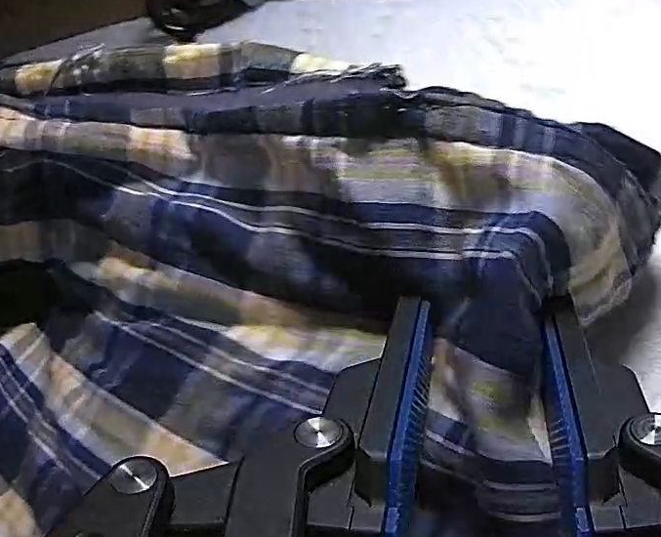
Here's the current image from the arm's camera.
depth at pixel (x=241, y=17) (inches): 11.8
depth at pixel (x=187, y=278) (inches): 5.9
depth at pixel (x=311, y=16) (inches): 10.8
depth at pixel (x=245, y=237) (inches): 5.6
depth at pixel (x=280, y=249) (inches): 5.4
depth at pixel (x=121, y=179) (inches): 6.3
